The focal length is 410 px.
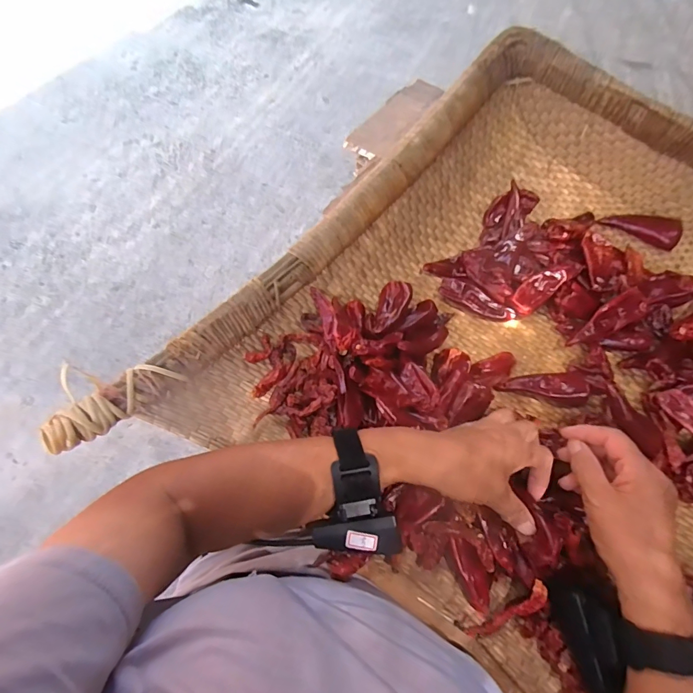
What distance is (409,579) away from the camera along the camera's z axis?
1.161ft

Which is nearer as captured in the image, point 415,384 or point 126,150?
point 415,384

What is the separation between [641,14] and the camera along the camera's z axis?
186.6 centimetres

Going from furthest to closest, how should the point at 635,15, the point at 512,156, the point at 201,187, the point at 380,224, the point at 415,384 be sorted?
the point at 635,15, the point at 201,187, the point at 512,156, the point at 380,224, the point at 415,384

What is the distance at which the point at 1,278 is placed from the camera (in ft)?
3.283

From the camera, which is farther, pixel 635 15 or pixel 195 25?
pixel 635 15

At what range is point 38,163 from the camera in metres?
1.183

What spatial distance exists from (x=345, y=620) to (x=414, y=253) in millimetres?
403

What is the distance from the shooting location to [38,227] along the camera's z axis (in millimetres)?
1086

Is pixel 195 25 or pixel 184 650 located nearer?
pixel 184 650

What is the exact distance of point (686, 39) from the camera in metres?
1.778

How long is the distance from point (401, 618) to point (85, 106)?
5.461ft

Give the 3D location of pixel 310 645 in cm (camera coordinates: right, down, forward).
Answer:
(-2.0, 16.6, 23.0)

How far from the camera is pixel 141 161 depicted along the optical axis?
1244 mm

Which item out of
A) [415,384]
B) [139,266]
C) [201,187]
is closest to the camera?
[415,384]

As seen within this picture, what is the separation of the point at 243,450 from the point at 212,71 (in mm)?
1643

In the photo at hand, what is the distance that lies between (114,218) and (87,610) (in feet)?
3.776

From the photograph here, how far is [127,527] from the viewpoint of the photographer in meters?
0.271

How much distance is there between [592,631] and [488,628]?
0.251ft

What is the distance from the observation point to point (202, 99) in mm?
1408

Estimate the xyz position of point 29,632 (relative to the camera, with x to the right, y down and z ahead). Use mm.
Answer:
(-144, 130, 187)

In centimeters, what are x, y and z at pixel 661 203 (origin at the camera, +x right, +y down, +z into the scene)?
(39.4, -17.9, 51.7)

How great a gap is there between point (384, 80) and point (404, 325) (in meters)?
1.427
